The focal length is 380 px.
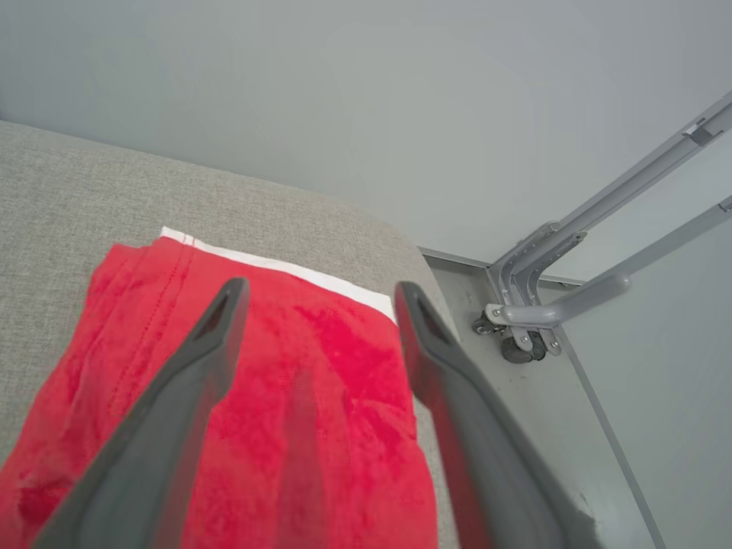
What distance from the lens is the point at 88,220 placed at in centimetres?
18.1

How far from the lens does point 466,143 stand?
2.043 feet

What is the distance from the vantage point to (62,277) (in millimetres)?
157

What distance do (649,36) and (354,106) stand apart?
415 millimetres

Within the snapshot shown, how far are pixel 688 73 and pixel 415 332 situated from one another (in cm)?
75.1

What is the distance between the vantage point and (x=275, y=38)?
0.43m

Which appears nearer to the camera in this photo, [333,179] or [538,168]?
[333,179]

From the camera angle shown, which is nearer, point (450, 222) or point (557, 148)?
point (557, 148)

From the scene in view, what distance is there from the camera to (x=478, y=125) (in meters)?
0.60

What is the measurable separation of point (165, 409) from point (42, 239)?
160 millimetres

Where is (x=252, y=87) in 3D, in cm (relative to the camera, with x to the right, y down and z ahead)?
(-14.9, -24.6, 47.2)

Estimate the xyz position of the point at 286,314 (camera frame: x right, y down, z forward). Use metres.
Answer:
(-0.043, 0.021, 0.200)

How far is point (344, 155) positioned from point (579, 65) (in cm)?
35.4

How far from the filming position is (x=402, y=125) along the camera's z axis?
1.872ft

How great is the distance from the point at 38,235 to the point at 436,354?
7.65 inches

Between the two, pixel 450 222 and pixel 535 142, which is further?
pixel 450 222

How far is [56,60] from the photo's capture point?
1.278 ft

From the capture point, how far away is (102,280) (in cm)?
16.2

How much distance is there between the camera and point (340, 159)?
59.7 centimetres

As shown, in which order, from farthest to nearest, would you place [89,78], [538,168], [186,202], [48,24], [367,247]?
1. [538,168]
2. [89,78]
3. [48,24]
4. [367,247]
5. [186,202]

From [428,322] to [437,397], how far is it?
0.71 inches

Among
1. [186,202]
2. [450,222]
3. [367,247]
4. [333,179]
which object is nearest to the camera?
[186,202]

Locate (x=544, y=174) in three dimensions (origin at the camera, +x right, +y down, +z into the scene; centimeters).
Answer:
(32.1, -18.3, 70.8)
